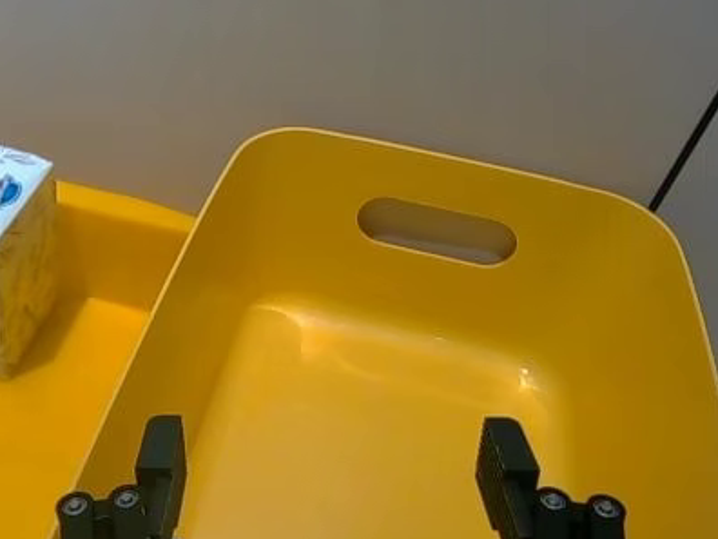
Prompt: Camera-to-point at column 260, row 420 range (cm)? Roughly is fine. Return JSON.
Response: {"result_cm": 36}

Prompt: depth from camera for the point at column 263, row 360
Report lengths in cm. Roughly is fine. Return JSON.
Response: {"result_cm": 38}

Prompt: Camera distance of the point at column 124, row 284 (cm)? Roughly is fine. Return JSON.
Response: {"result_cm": 38}

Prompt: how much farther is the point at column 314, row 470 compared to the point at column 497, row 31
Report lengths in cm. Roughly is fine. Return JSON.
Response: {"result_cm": 5}

